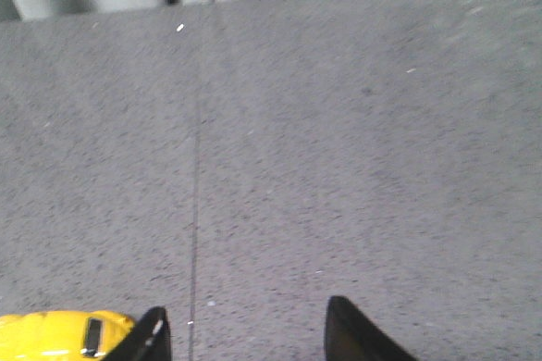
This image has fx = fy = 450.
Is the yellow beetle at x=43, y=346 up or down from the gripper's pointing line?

down

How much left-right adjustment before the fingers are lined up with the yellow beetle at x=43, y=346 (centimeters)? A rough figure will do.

left 13 cm

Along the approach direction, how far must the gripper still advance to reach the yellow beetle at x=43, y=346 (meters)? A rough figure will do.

0.15 m

